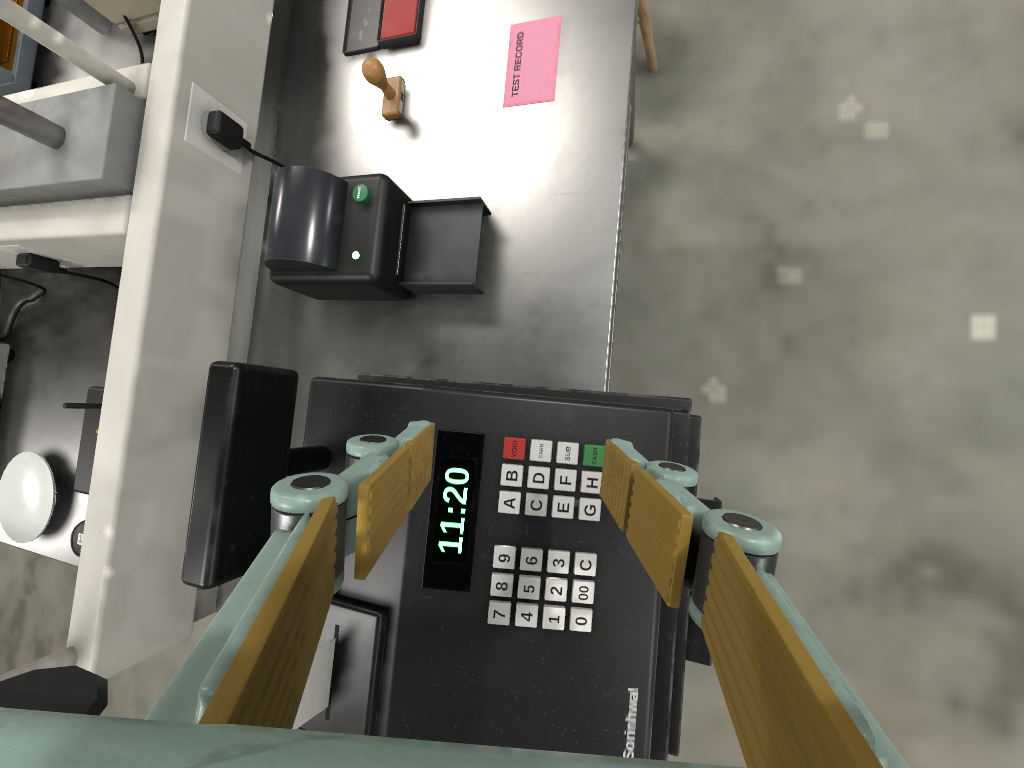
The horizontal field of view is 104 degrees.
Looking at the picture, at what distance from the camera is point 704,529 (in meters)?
0.122

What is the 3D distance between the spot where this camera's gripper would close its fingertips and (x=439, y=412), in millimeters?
177

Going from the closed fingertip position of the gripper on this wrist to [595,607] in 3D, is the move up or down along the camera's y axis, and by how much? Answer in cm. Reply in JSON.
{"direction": "down", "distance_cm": 15.4}

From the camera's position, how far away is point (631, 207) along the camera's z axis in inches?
53.52

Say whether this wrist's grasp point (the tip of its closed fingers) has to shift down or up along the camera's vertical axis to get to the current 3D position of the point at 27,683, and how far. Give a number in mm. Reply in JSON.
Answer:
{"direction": "up", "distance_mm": 19}

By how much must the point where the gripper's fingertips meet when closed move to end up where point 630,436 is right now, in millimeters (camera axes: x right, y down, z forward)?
(104, 4, 164)

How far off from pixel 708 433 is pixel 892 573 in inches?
22.90

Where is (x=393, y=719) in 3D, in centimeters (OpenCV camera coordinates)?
(-10.3, 29.0, 34.3)

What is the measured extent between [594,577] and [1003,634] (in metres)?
1.431

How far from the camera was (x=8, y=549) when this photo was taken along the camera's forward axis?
7.125 ft

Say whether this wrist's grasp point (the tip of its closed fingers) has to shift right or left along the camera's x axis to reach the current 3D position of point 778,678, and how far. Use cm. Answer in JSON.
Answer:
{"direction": "right", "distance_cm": 4.6}

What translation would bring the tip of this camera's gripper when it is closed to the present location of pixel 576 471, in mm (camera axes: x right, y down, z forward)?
(54, 34, 159)

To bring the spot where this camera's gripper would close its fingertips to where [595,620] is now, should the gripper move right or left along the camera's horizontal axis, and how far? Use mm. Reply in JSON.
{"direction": "right", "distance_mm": 71}

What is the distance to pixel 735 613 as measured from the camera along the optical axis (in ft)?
0.309

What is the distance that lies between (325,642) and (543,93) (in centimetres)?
70.6

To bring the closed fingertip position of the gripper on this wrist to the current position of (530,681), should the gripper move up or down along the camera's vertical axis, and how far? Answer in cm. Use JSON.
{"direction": "down", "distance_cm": 21.7}

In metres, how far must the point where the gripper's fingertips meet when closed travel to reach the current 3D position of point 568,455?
0.166

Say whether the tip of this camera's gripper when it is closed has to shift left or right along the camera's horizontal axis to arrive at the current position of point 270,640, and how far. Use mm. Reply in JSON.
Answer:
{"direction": "left", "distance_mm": 42}

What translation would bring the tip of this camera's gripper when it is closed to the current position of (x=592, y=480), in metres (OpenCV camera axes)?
(0.068, 0.042, 0.158)

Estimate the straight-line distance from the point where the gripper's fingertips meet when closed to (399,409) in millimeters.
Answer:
199
